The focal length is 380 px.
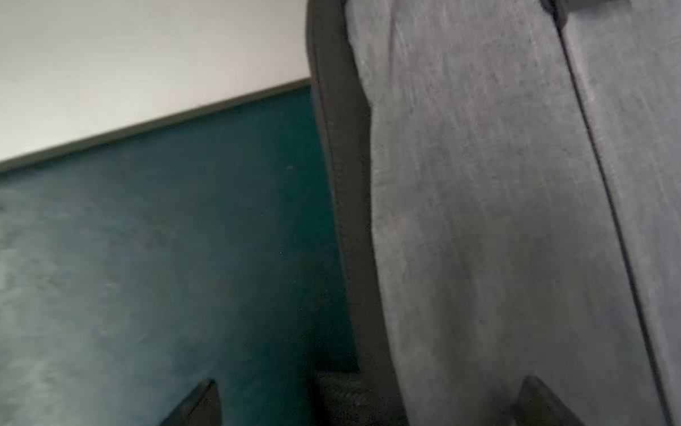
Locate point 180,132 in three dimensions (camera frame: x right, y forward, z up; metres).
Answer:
(-0.062, 0.149, 0.030)

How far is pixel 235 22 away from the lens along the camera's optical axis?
15.4 cm

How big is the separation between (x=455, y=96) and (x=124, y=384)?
0.141 m

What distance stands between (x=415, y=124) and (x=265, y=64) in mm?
82

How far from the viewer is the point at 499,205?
0.108 m

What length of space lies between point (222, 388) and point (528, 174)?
127 millimetres

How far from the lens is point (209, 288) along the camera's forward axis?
14.9 centimetres

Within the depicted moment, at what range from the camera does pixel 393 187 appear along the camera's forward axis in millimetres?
103

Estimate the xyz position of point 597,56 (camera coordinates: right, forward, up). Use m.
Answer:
(0.081, 0.115, 0.046)

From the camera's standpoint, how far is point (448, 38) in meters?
0.106

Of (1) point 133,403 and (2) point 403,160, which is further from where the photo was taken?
(1) point 133,403

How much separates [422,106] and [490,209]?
1.33 inches

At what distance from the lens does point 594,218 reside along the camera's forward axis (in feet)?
0.369

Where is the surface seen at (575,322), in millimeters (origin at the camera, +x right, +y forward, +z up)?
(69, 111, -30)

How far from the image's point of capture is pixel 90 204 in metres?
0.138

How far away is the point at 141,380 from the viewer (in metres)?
0.139

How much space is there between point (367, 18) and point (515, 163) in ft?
0.187

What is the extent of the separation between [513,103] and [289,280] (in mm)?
102

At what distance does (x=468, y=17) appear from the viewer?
0.107m

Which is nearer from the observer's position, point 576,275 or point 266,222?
point 576,275

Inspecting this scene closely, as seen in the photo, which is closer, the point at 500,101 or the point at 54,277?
the point at 500,101
